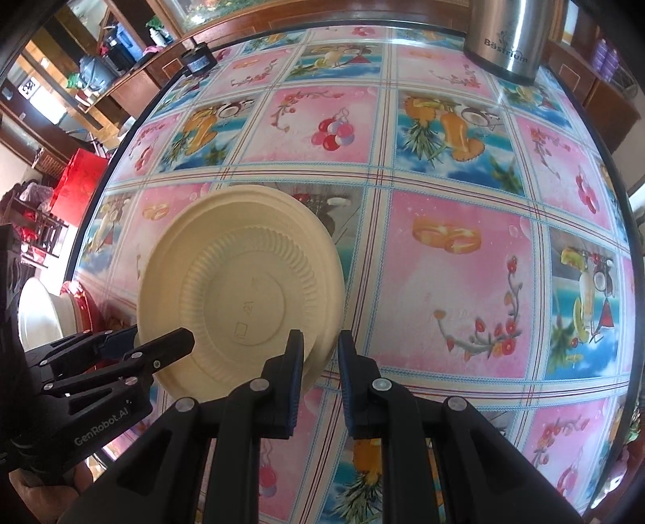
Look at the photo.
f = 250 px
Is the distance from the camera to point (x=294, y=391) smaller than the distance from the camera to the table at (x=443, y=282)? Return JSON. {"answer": true}
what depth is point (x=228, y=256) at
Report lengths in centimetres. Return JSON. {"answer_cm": 16.5}
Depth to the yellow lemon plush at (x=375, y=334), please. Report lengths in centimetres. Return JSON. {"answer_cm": null}
